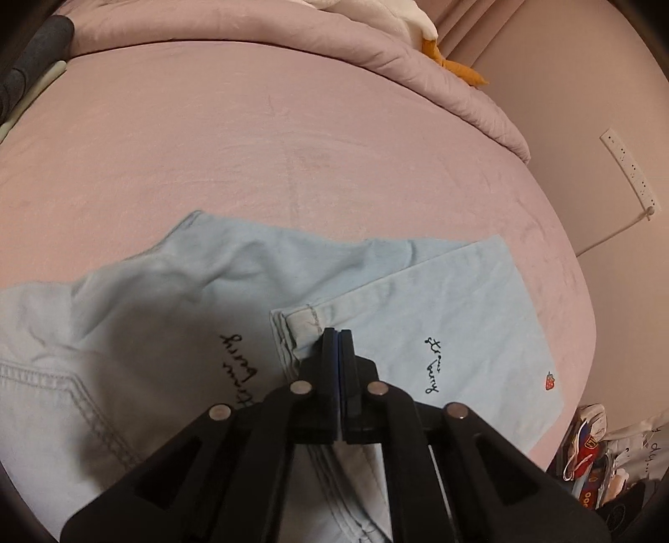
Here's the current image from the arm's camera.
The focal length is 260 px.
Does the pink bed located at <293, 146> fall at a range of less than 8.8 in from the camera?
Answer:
yes
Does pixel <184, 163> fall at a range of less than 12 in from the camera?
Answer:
yes
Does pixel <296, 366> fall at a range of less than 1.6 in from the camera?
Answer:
no
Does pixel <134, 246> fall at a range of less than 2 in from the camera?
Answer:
no
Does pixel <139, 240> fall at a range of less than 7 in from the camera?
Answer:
yes
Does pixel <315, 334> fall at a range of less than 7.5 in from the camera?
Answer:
yes
